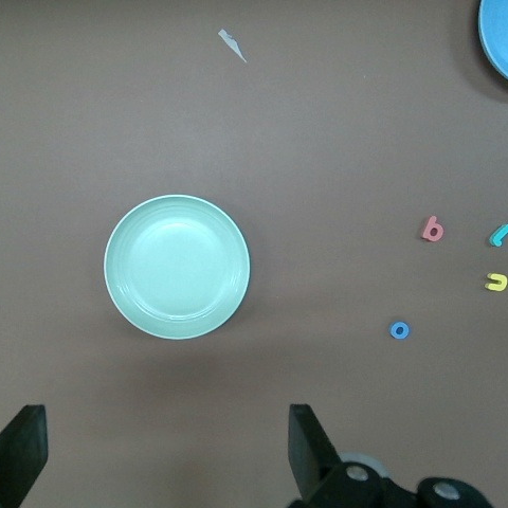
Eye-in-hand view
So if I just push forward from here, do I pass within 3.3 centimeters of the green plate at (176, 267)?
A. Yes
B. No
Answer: A
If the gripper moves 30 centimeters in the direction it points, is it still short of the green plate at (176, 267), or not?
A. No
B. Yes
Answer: B
